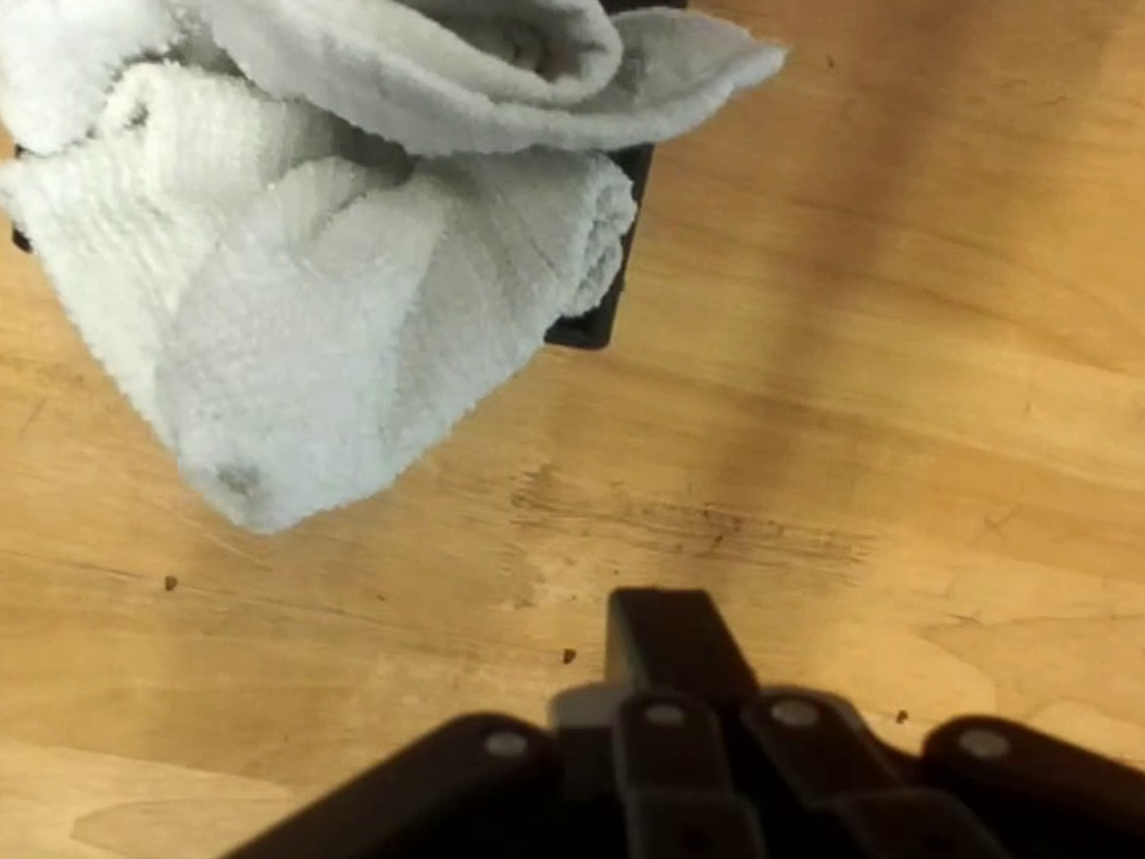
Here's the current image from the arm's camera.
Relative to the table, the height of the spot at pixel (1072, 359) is 0 cm.
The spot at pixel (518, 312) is 15 cm above the table.
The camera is 39 cm above the table.
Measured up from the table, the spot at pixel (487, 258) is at 15 cm.
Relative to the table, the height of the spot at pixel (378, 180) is 12 cm.
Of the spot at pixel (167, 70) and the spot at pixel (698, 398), the spot at pixel (167, 70) is higher.
